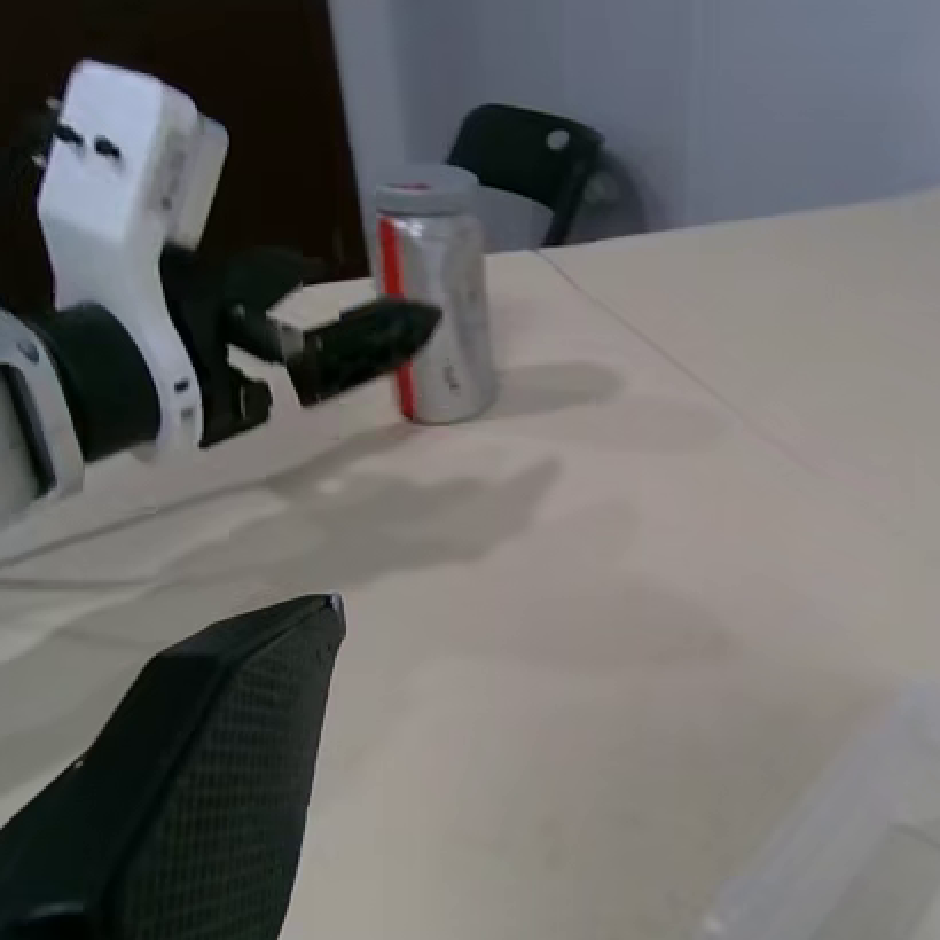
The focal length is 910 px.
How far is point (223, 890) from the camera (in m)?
0.069
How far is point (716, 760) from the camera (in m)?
0.269
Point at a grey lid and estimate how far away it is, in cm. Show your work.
Pixel: (420, 189)
Endpoints: (377, 189), (475, 189)
Size in pixels = 475 - 377 = 98 px
Real size ≈ 4.4 cm
Distance = focal length * real size / size in pixels = 910 * 4.4 / 98 = 40.9 cm
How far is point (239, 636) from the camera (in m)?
0.083
